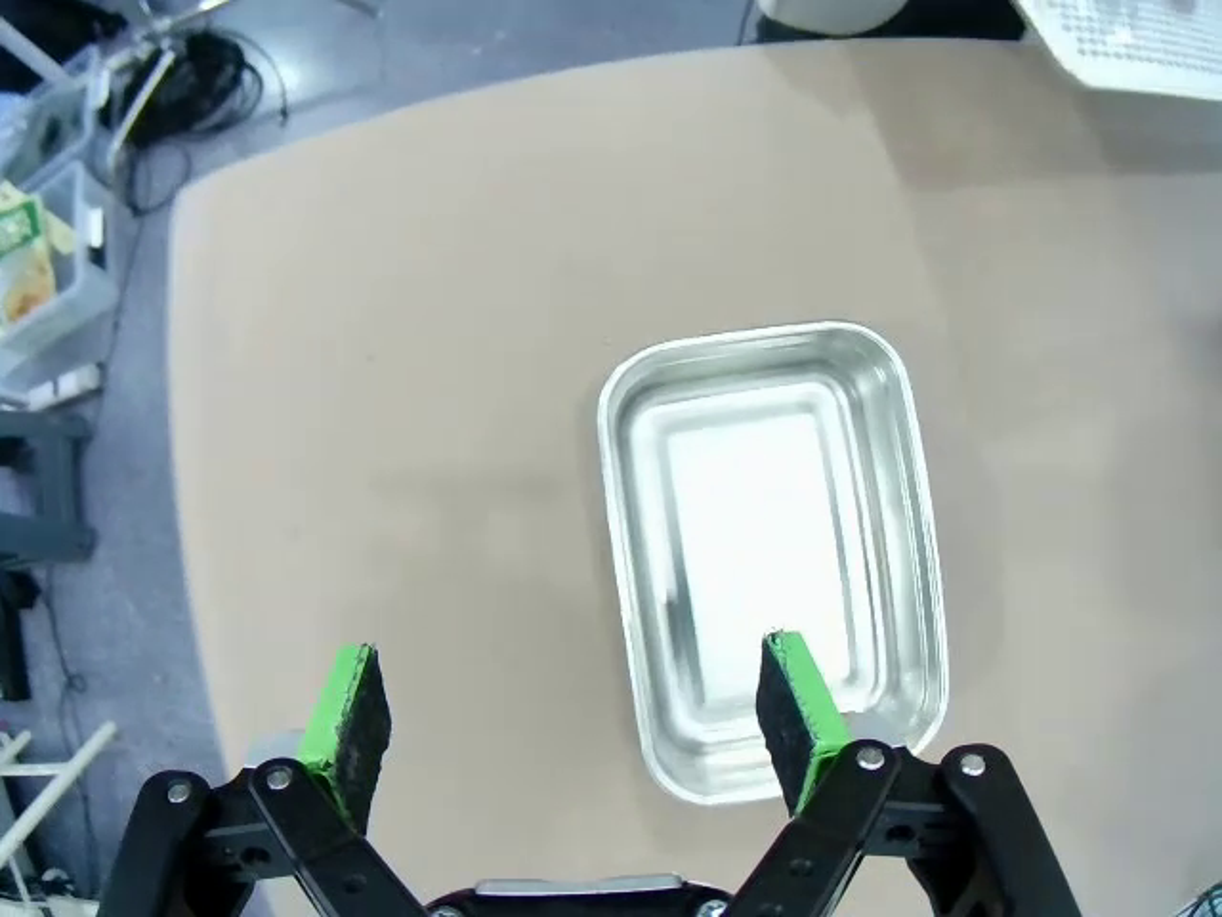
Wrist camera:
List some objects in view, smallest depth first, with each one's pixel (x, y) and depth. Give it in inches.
silver metal tray: [757, 482]; 12.4 in
gray plastic stool: [42, 447]; 44.8 in
clear plastic bin: [86, 289]; 47.2 in
black cable: [73, 684]; 48.5 in
black cable: [239, 107]; 51.1 in
black cable: [140, 207]; 51.3 in

